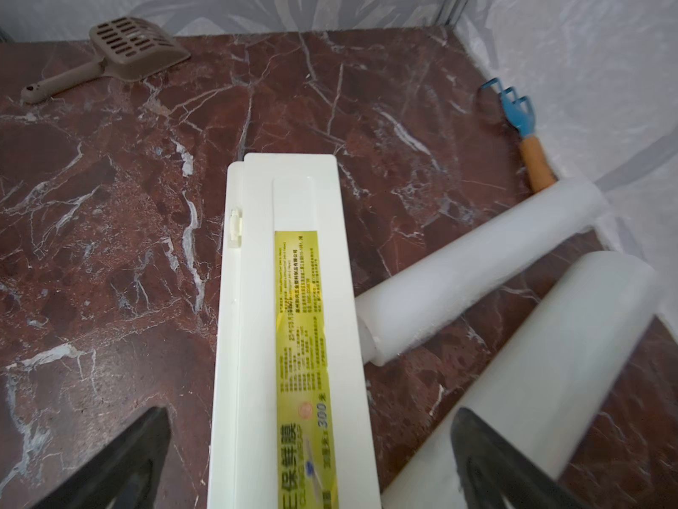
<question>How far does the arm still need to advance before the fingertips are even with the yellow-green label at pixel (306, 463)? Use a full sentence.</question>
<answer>The forward offset of the yellow-green label from the gripper's fingertips along the gripper's pointing direction is 2.6 centimeters.</answer>
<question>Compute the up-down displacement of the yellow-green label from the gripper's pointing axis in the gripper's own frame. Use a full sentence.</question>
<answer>In the tool frame, the up-or-down offset from the tool line to the yellow-green label is 7.0 centimeters down.</answer>
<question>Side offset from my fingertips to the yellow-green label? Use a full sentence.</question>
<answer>The left-right offset of the yellow-green label with respect to the end effector is 0.1 centimeters to the left.</answer>
